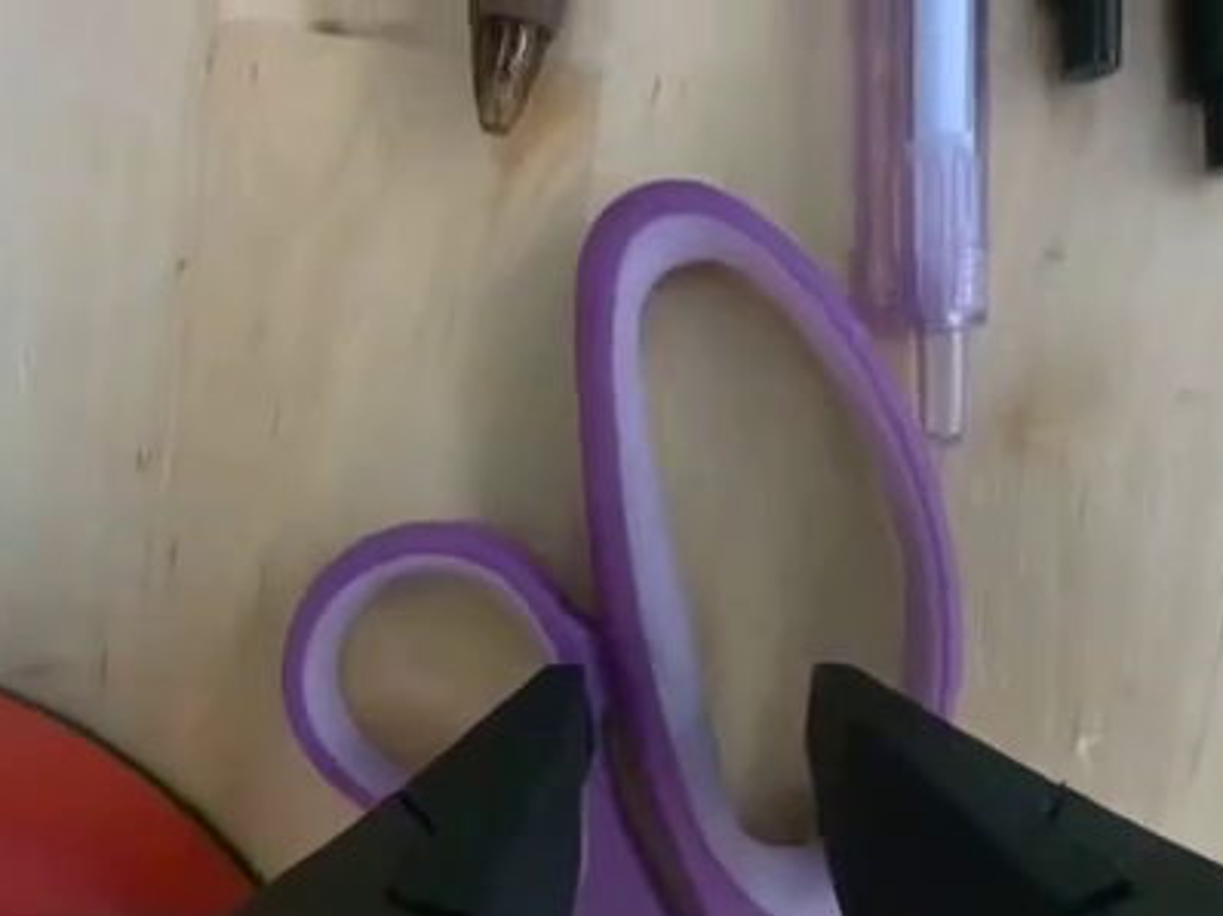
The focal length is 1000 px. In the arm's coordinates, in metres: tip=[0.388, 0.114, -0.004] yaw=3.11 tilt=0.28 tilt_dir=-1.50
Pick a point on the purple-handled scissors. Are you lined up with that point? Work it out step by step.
Purple-handled scissors: pixel (634, 616)
Where the gripper would land: (724, 724)
Error right in the image: about -0.009 m
Error up in the image: about 0.013 m
Image right, in the arm's axes = (cos(yaw), sin(yaw)) = (cos(3.11), sin(3.11)) = (-1.000, 0.032)
Image up, in the arm's axes = (-sin(yaw), cos(yaw)) = (-0.032, -1.000)
Move = error right * image right + error up * image up = -0.009 * (-1.000, 0.032) + 0.013 * (-0.032, -1.000) = (0.009, -0.013) m
New position = tip + move = (0.388, 0.114) + (0.009, -0.013) = (0.397, 0.101) m
Distance to move = sqrt(0.009^2 + (-0.013)^2) = 0.016 m
Lined up (within 0.02 m)? 0.016 < 0.02, so yes
